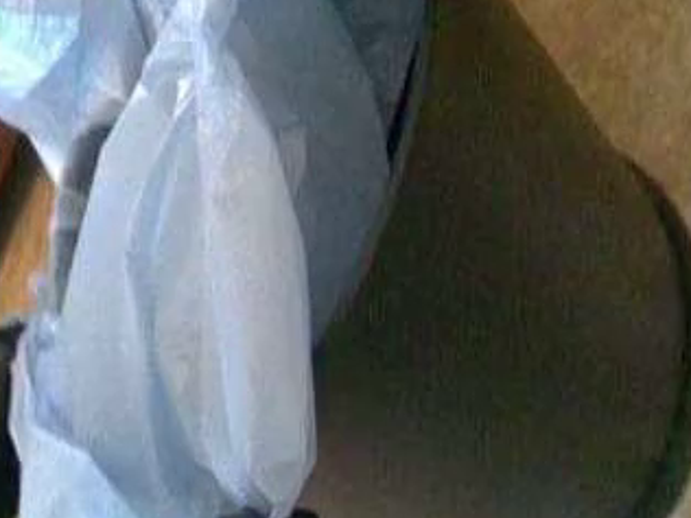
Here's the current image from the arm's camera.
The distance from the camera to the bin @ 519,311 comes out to 0.266m.
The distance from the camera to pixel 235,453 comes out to 0.185m.
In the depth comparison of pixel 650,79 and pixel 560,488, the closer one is pixel 560,488.
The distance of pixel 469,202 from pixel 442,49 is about 0.037m.
